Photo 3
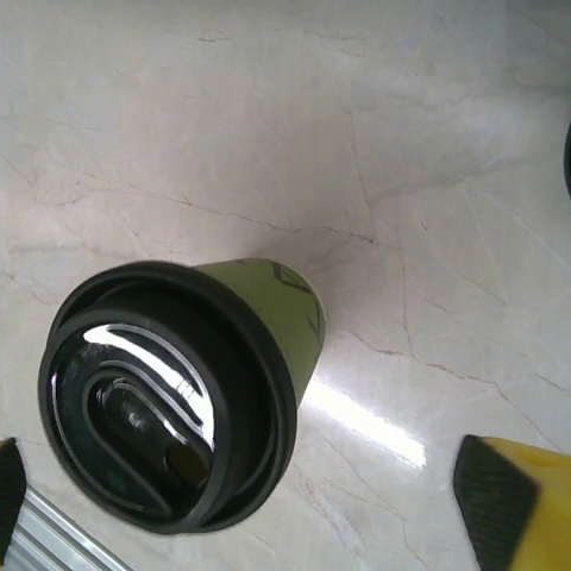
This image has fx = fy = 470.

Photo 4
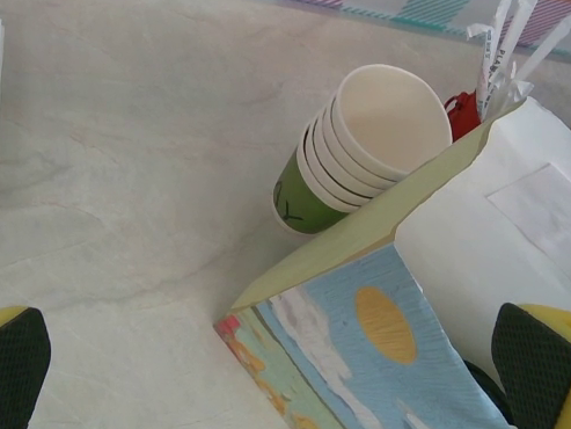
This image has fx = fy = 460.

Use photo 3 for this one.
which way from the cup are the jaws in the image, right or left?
Right.
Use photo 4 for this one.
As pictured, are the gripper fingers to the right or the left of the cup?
Left.
